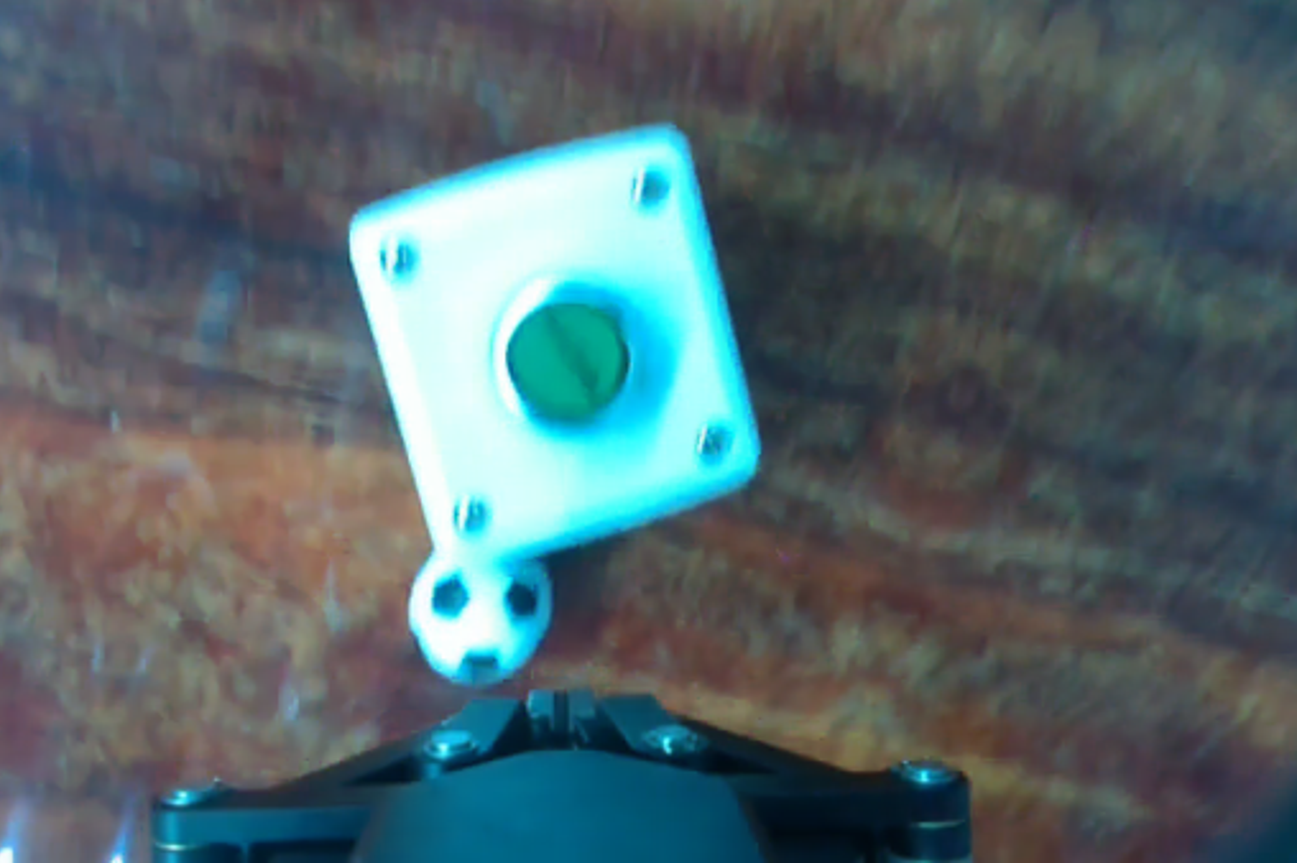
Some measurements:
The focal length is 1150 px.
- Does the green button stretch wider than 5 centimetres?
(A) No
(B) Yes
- (A)
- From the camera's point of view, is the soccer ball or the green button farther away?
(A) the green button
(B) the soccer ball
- (B)
